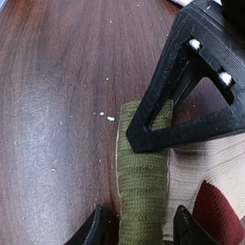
Say the depth of pixel (164, 95). Use inches. 3.4 inches
distance camera pixel (217, 109)
Use inches. 5.3 inches
Is it pixel (102, 76) or pixel (144, 125) that's closer to the camera? pixel (144, 125)
Do you think pixel (52, 102) or the olive-green cuff at (143, 178) is closer to the camera? the olive-green cuff at (143, 178)
Now find how far pixel (217, 109) is from the olive-green cuff at (143, 178). Use inches. 3.7 inches
